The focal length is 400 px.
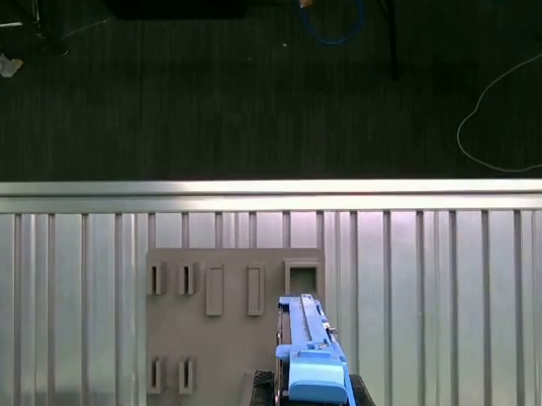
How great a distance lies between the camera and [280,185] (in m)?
0.476

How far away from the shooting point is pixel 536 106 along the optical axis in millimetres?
1319

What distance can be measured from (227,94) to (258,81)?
111mm

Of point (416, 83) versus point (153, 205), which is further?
point (416, 83)

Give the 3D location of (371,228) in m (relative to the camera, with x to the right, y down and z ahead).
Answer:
(0.120, 0.031, 0.473)

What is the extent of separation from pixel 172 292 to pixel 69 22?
4.082 ft

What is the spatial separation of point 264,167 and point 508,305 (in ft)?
3.042

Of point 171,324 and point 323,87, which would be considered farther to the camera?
point 323,87

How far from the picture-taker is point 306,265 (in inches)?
16.95

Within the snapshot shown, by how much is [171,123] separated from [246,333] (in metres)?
0.994

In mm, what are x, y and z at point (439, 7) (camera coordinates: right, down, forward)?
(568, -659, 1347)

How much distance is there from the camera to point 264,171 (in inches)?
51.36

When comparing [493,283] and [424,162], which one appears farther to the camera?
[424,162]

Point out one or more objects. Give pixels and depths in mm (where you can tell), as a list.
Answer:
- grey fixture plate (235, 326): 457 mm
- disk (309, 361)

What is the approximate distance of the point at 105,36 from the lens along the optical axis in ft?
4.379

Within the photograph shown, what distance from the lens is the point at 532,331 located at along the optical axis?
0.460m

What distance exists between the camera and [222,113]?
131.5 cm

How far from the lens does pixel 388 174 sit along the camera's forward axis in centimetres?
130.3
